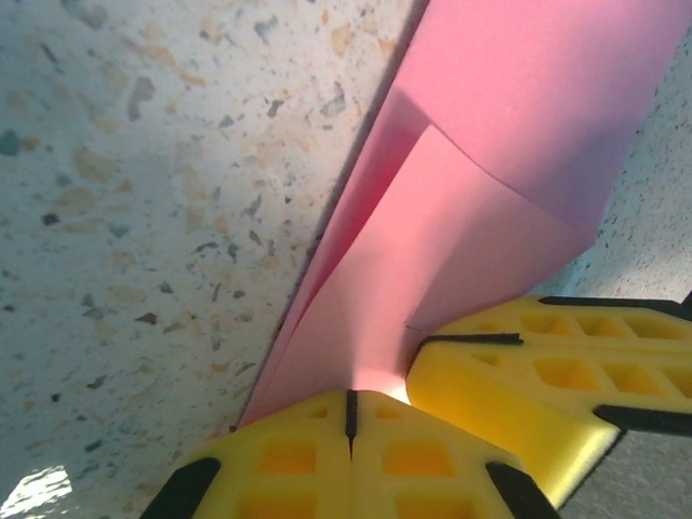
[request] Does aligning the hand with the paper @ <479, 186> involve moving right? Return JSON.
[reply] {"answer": true}
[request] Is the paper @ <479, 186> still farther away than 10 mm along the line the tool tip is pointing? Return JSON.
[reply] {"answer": true}
